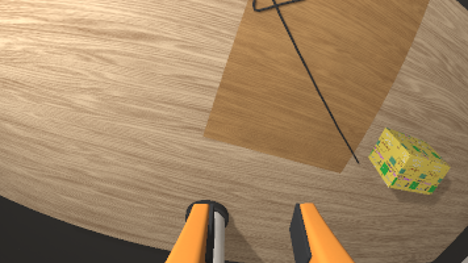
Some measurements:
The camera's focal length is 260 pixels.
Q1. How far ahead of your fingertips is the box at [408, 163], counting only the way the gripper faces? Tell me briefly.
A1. Looks like 20.3 centimeters.

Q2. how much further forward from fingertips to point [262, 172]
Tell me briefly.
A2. Looks like 29.0 centimeters.

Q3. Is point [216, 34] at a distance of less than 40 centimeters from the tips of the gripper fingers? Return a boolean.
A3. true

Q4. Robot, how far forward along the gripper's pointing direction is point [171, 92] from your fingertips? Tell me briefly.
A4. 28.9 centimeters ahead.

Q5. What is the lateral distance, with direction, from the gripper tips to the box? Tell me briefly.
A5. I'd say 27.7 centimeters to the right.

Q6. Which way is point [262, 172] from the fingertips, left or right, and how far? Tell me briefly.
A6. For point [262, 172]: 4.6 centimeters to the right.

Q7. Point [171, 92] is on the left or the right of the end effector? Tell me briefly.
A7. For point [171, 92], it's left.

